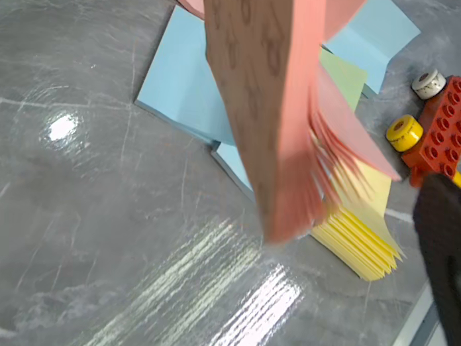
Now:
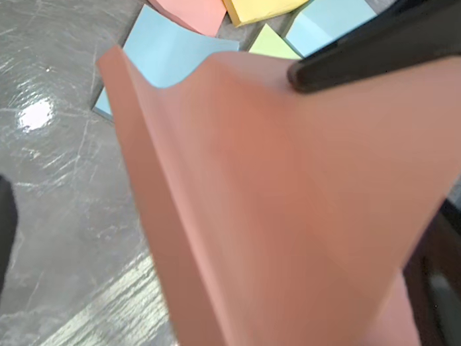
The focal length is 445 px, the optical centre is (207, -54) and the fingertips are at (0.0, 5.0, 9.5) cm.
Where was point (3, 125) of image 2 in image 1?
[56, 118]
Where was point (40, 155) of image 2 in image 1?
[90, 145]
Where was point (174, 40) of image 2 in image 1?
[204, 37]
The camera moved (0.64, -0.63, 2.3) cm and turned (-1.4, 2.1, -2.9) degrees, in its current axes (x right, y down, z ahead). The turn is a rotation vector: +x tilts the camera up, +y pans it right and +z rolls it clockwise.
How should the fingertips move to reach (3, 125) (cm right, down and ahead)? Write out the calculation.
In image 1: (56, 118)
Lens distortion: small
With the camera's turn undone = (56, 118) rotated by (1.4, -2.1, 2.9) degrees = (31, 100)
Parallax in x = 31 - 3 = 28 px
Pixels from centre = 31 - 207 = -176 px
Depth = (focal length * move right - pixels from centre * move ahead) / parallax = (445 * 0.64 - (-176) * 2.3) / 28 = (284.8 - (-404.8)) / 28 = 689.6 / 28 = 24.6 cm
Right of the camera: about -11.2 cm
Down from the camera: about 9.3 cm
From the fingertips = (right, down, depth) - fingertips = (-11.2, 9.3, 24.6) - (0.0, 5.0, 9.5) = (-11.2, 4.3, 15.1) cm
Between the fingers? no
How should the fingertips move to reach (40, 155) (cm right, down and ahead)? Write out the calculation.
In image 1: (90, 145)
Lens distortion: small
With the camera's turn undone = (90, 145) rotated by (1.4, -2.1, 2.9) degrees = (64, 128)
Parallax in y = 128 - 155 = -27 px
Pixels from centre = 128 - (-54) = 182 px
Depth = (focal length * move down - pixels from centre * move ahead) / parallax = (445 * (-0.63) - 182 * 2.3) / (-27) = (-280.35 - 418.6) / (-27) = -698.95 / (-27) = 25.9 cm
Right of the camera: about -9.7 cm
Down from the camera: about 11.4 cm
From the fingertips = (right, down, depth) - fingertips = (-9.7, 11.4, 25.9) - (0.0, 5.0, 9.5) = (-9.7, 6.4, 16.4) cm
Between the fingers? no
